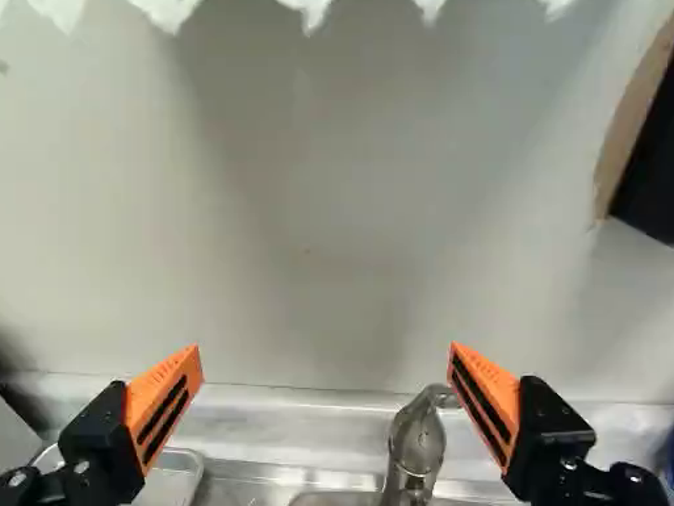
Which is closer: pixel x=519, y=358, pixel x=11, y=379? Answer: pixel x=519, y=358
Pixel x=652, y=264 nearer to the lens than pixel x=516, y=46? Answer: No.
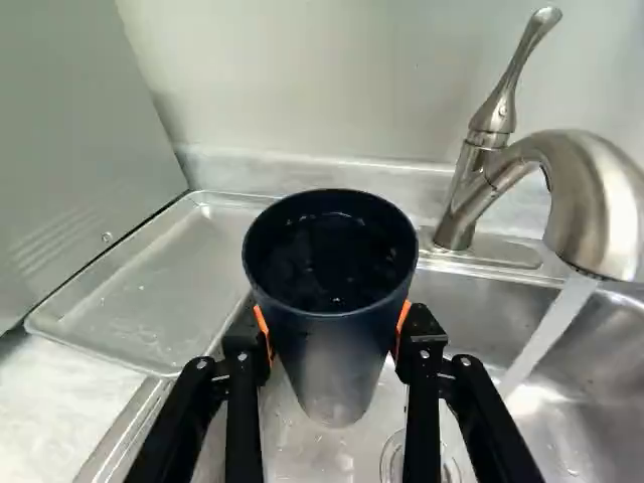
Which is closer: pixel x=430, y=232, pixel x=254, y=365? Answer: pixel x=254, y=365
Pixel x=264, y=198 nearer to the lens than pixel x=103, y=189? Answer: No.
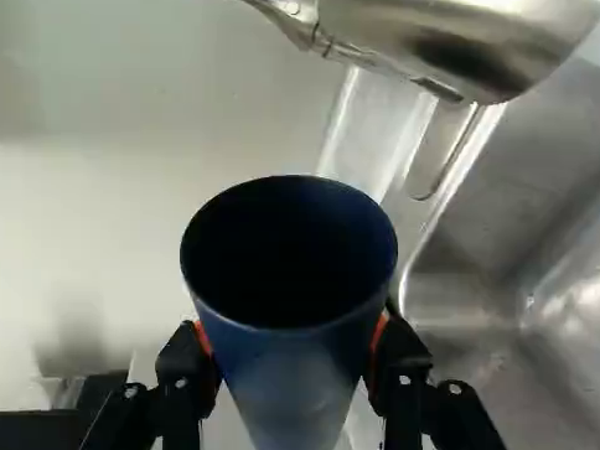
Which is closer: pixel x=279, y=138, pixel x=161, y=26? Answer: pixel x=161, y=26
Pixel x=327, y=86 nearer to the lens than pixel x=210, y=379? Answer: No.
